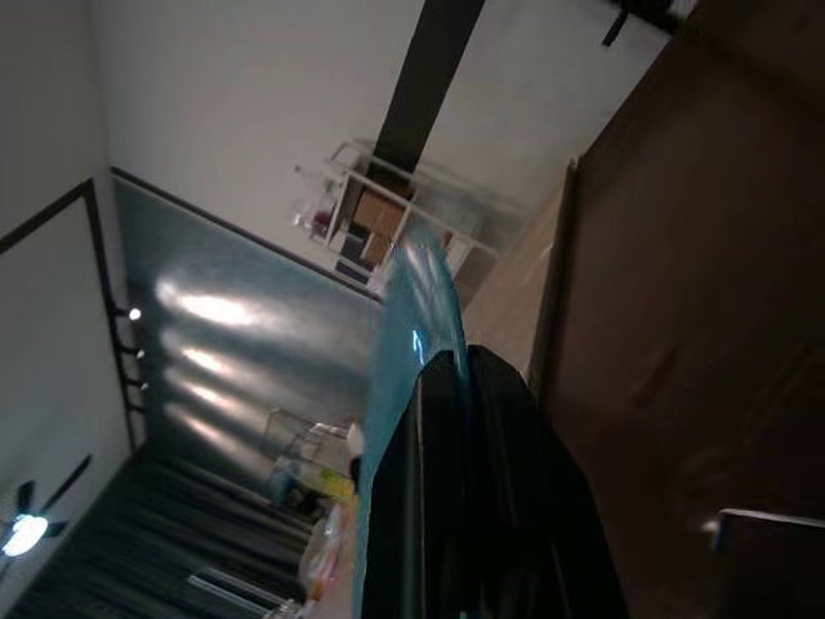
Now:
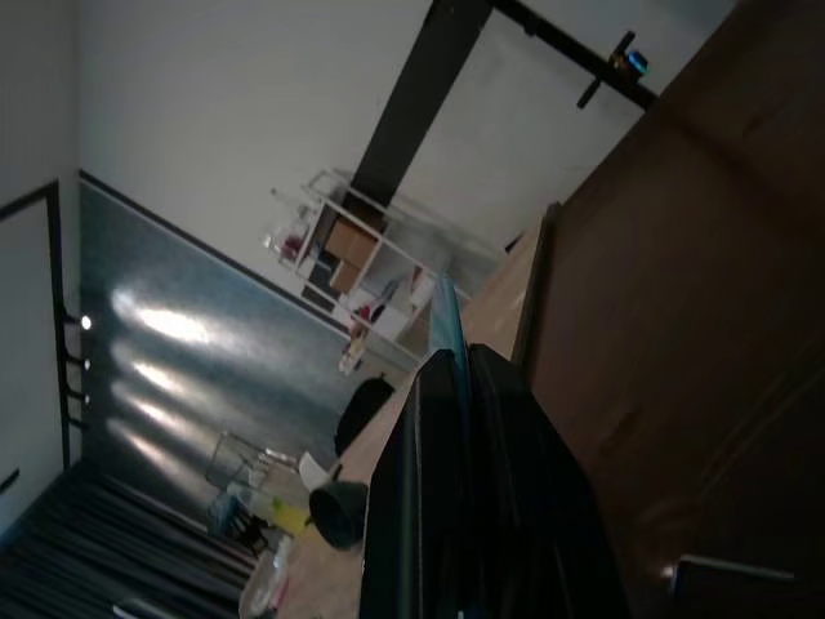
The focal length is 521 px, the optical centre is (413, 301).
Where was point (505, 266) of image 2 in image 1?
[531, 221]
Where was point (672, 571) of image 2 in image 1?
[714, 525]
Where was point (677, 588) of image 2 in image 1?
[720, 541]
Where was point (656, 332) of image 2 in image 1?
[691, 271]
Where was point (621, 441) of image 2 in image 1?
[657, 391]
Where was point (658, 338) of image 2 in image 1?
[692, 277]
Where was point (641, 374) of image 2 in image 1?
[675, 318]
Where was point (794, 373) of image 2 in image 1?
out of view
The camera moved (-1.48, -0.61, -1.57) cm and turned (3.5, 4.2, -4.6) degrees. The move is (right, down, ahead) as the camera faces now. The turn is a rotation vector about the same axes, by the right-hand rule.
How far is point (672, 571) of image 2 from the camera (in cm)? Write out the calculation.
Match in image 1: (714, 525)
Lens distortion: small
Without the rotation = (714, 525) rotated by (-3.5, -4.2, 4.6) degrees = (653, 576)
Shift in x = 653 − 672 = -19 px
Pixels from centre = 653 − 413 = 240 px
Depth = (focal length × move right − pixels from centre × move ahead) ÷ shift = (521 × (-1.48) − 240 × (-1.57)) ÷ (-19) = (-771.08 − (-376.8)) ÷ (-19) = -394.28 ÷ (-19) = 20.8 cm
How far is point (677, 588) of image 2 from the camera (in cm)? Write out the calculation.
Match in image 1: (720, 541)
Lens distortion: small
Without the rotation = (720, 541) rotated by (-3.5, -4.2, 4.6) degrees = (658, 593)
Shift in x = 658 − 677 = -19 px
Pixels from centre = 658 − 413 = 245 px
Depth = (focal length × move right − pixels from centre × move ahead) ÷ shift = (521 × (-1.48) − 245 × (-1.57)) ÷ (-19) = (-771.08 − (-384.65)) ÷ (-19) = -386.43 ÷ (-19) = 20.3 cm
